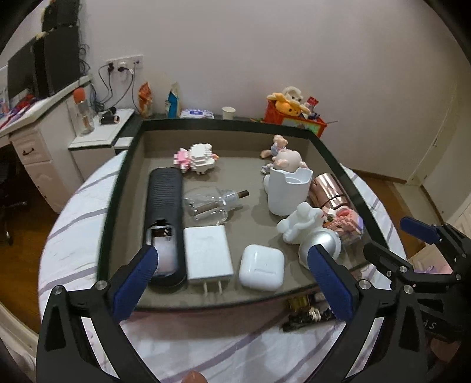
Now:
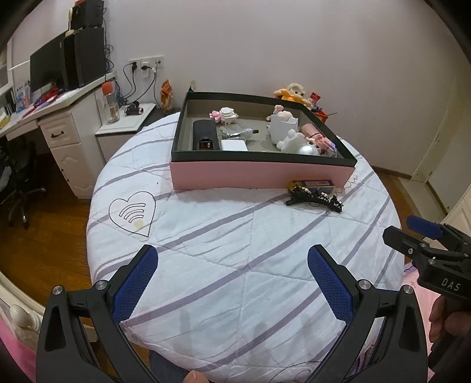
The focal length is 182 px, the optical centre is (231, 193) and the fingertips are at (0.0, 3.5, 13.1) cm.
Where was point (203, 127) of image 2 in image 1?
[162, 188]
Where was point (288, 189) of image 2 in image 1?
[288, 306]
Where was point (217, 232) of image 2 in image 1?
out of view
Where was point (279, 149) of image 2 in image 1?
[281, 232]
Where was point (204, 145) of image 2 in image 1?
[160, 233]
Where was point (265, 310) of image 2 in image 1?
out of view
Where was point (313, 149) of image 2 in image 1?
[335, 240]
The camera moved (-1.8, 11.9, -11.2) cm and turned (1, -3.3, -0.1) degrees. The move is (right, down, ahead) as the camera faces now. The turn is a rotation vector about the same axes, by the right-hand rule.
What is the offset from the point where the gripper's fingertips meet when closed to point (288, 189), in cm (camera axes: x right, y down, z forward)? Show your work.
Match in image 1: (288, 306)
Lens distortion: too large to triangulate
Depth ≈ 25.2 cm
Right of the camera ≈ 8.2 cm
Down from the camera ≈ -0.6 cm
Offset = (right, down, depth) - fingertips = (8.2, -0.6, 25.2) - (0.0, 3.5, 13.1) = (8.2, -4.1, 12.1) cm
Is that point where the fingertips would close? no
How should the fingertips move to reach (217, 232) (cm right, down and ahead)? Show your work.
Match in image 1: out of view, so can't triangulate
Depth ≈ 19.6 cm
Right of the camera = (x - centre x) · depth / focal length = (217 - 231) · 19.6 / 182 = -1.5 cm
Down from the camera = (y - centre y) · depth / focal length = (232 - 193) · 19.6 / 182 = 4.2 cm
Offset = (right, down, depth) - fingertips = (-1.5, 4.2, 19.6) - (0.0, 3.5, 13.1) = (-1.5, 0.7, 6.5) cm
Is that point where the fingertips would close? no
